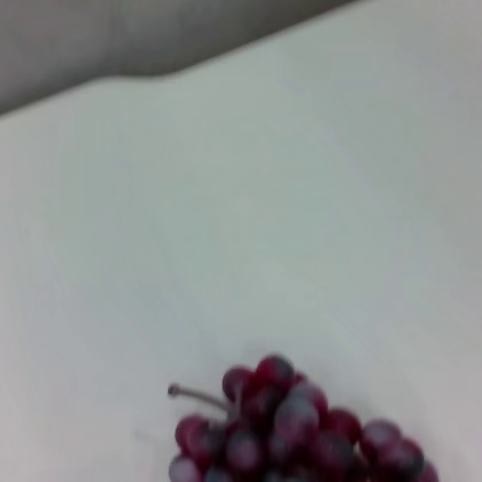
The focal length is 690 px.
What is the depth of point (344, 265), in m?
0.380
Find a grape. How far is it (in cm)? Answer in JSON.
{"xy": [342, 422], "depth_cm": 29.4}
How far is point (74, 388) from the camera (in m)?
0.363
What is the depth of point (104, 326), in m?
0.381
